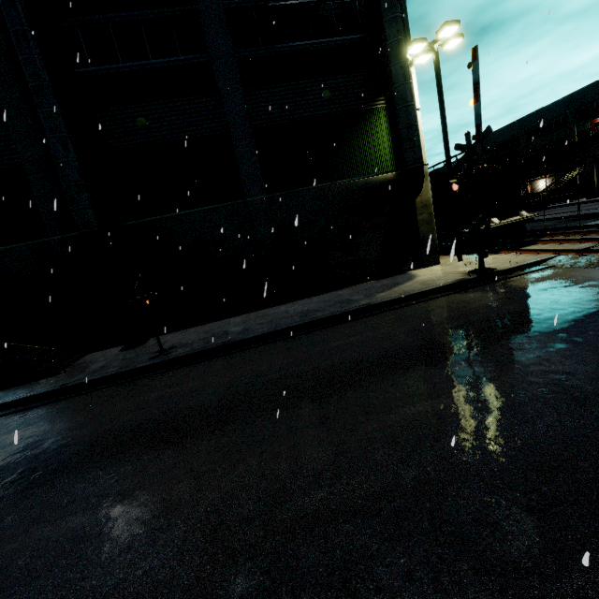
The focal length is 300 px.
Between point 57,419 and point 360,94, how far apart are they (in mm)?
16456

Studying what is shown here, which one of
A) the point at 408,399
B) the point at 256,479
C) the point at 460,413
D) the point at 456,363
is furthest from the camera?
the point at 456,363

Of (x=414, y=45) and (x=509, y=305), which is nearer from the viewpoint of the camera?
(x=509, y=305)

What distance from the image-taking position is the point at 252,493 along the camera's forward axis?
12.5ft

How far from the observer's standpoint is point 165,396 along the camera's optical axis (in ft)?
24.2

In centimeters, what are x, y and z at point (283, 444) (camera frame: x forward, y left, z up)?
(462, 25, -223)

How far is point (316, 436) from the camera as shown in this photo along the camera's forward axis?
4621 millimetres

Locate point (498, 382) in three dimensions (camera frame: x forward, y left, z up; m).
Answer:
(4.96, -3.29, -1.37)

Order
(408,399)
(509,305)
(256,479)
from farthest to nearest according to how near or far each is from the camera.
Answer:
(509,305) > (408,399) > (256,479)

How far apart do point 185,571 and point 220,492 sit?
947mm

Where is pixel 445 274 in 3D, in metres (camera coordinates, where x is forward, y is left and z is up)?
(12.77, -6.20, 1.06)

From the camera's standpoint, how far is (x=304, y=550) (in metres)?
2.96

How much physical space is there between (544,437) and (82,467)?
7.02 meters

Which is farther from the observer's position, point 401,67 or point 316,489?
point 401,67

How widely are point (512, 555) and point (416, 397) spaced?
8.43ft

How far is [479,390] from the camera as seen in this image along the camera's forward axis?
15.9 feet

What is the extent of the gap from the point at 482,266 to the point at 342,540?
11.6 m

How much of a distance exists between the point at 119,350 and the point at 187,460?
937cm

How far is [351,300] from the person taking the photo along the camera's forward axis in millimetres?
11828

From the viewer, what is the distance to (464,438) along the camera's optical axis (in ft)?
12.9

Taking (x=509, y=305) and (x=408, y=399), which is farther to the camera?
(x=509, y=305)

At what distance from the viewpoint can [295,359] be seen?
7848 mm

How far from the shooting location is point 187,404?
6664mm
